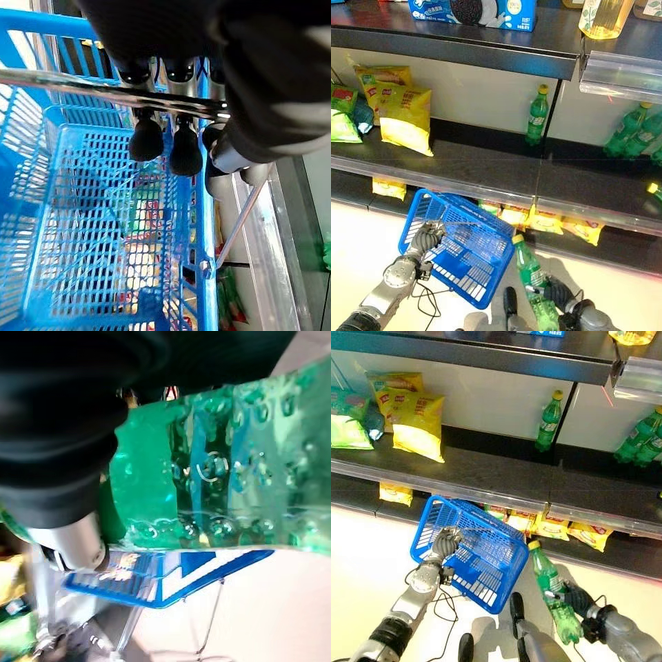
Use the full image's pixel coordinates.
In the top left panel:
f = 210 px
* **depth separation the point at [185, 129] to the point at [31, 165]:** 8.7 inches
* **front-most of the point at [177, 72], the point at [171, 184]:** The point at [177, 72]
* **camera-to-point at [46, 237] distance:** 15.0 inches
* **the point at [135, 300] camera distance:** 14.0 inches
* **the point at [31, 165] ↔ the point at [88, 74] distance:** 6.7 inches
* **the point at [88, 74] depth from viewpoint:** 14.6 inches
